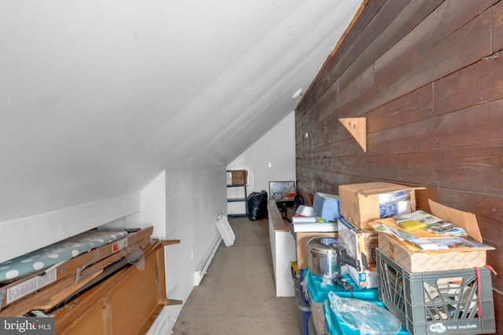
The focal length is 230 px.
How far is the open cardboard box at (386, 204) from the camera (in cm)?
100.0
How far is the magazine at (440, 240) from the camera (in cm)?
69.0
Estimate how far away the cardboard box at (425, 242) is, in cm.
65.8
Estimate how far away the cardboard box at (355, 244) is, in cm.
100.0
